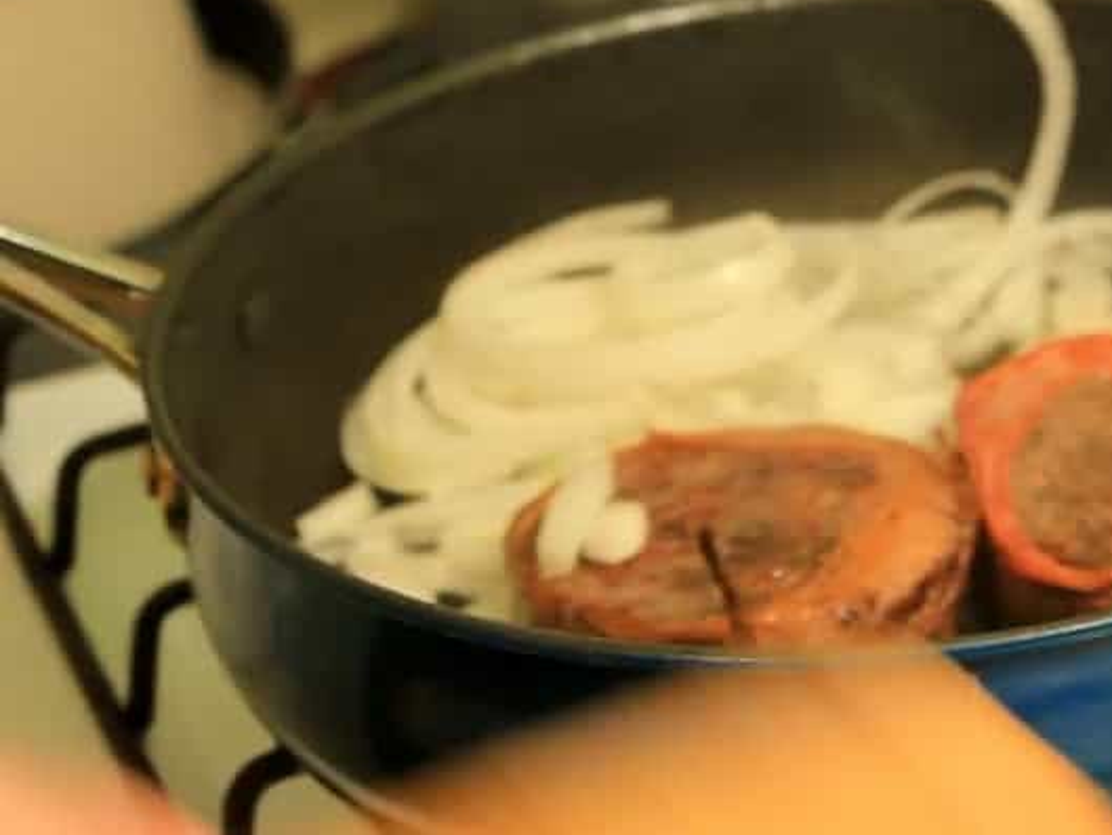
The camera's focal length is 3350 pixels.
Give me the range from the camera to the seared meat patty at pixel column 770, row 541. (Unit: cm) 63.1 centimeters from the camera.
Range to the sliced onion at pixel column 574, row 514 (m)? It's roughly 0.641 meters from the lens.
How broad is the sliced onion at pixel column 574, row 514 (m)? That'd be about 0.010 meters.
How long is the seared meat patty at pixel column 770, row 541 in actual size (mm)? I'd say 86 millimeters.
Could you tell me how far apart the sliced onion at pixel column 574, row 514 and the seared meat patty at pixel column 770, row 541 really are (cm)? Just about 3.9 centimeters.
